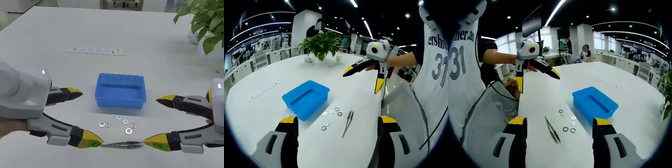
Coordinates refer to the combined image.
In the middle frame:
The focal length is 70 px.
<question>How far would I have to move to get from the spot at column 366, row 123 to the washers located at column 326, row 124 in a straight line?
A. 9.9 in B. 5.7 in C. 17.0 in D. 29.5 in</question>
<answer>B. 5.7 in</answer>
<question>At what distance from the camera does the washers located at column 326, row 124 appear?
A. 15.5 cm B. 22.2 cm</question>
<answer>B. 22.2 cm</answer>
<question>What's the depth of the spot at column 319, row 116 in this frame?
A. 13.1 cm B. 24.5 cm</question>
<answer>B. 24.5 cm</answer>
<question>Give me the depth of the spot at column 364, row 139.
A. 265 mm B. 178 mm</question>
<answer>B. 178 mm</answer>
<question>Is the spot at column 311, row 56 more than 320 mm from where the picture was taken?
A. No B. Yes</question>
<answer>B. Yes</answer>
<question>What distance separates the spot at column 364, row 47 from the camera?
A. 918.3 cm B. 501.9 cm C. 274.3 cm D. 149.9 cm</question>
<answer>B. 501.9 cm</answer>
